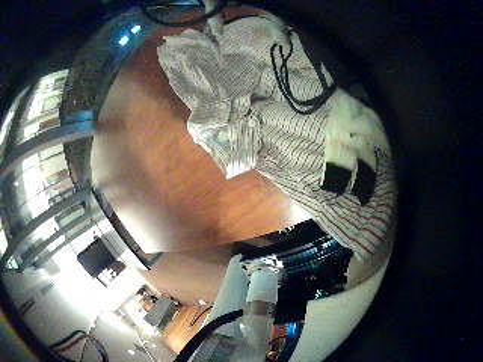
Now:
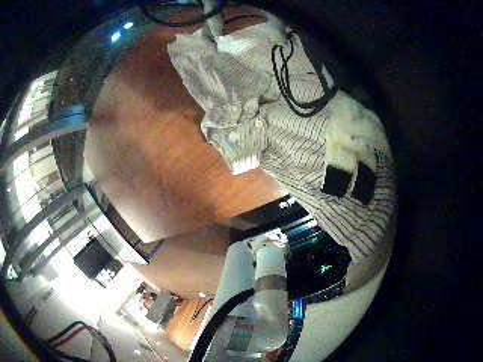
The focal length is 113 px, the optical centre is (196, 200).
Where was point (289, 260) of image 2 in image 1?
[283, 282]
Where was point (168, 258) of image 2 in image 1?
[170, 264]
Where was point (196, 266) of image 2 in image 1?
[198, 274]
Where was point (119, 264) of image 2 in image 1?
[122, 265]
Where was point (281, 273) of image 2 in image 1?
[272, 298]
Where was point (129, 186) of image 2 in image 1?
[130, 200]
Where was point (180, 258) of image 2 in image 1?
[182, 265]
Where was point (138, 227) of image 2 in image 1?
[138, 236]
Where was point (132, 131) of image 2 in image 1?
[131, 150]
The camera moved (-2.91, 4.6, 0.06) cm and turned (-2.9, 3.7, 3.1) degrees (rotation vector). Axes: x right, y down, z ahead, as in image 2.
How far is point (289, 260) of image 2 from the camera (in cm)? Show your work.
Match in image 1: (283, 282)
Lens distortion: too large to triangulate
Estimated depth ≈ 31.7 cm
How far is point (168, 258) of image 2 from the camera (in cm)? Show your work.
Match in image 1: (170, 264)
Lens distortion: too large to triangulate
Estimated depth ≈ 227.2 cm
